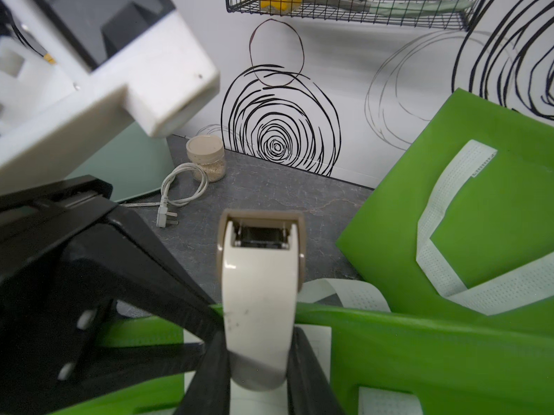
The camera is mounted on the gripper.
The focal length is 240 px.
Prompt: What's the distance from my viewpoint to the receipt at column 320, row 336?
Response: Approximately 11 centimetres.

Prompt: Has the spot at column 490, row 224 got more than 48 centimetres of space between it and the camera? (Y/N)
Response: N.

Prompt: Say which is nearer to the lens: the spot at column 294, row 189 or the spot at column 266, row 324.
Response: The spot at column 266, row 324.

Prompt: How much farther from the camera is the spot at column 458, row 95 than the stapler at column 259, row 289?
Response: Approximately 21 centimetres.

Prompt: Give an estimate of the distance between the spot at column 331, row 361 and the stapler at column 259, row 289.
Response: Approximately 7 centimetres.

